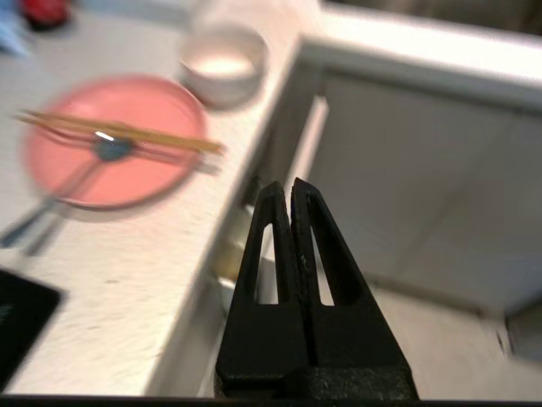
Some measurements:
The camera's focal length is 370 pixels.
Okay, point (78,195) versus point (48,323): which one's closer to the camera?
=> I'd say point (48,323).
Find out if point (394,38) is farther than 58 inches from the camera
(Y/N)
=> N.
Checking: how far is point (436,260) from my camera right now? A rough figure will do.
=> About 39 inches from the camera.
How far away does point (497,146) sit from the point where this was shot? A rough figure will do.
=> The depth is 26 inches.
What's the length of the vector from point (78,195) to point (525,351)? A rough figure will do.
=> Around 49 inches, point to point.
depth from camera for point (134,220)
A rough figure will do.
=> Roughly 14 inches.
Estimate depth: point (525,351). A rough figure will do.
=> Roughly 42 inches.
